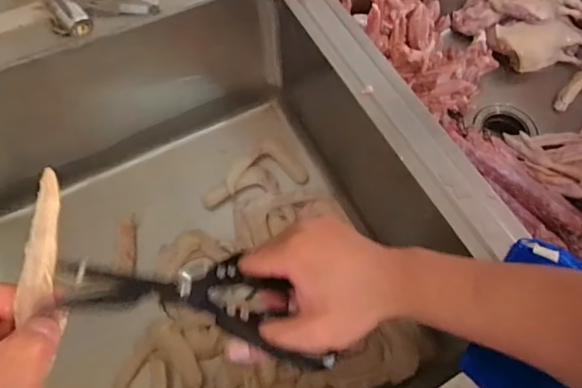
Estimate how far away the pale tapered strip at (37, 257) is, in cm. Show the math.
Opposite edges: (50, 167), (17, 328)
Real size ~ 9.7 cm
Size in pixels = sqrt((50 - 17)**2 + (328 - 167)**2) = 164 px
Focal length ~ 460 px
Depth = focal length * real size / size in pixels = 460 * 9.7 / 164 = 27.2 cm
